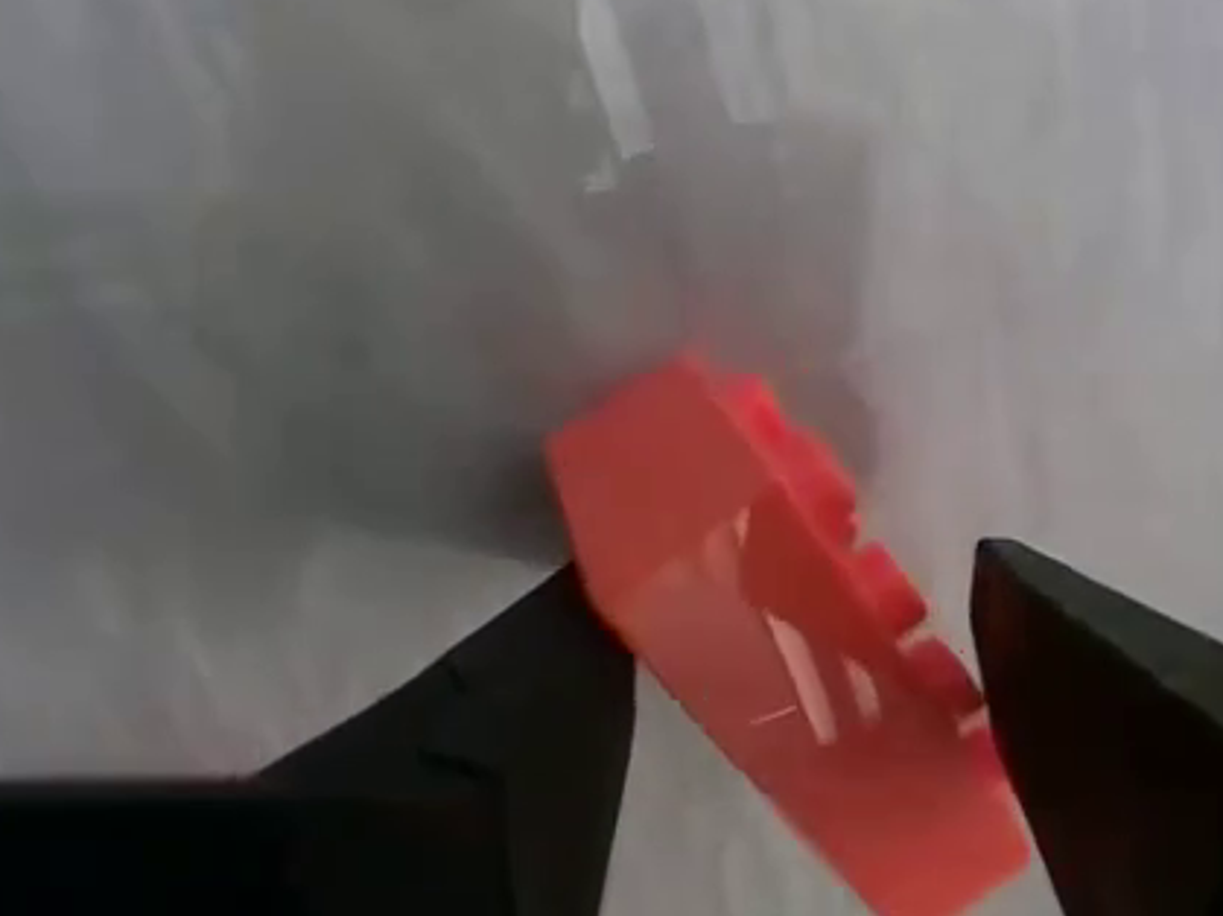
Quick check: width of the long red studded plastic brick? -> 2.3 cm
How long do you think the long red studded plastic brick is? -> 6.4 cm
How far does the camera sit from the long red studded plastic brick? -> 8.2 cm
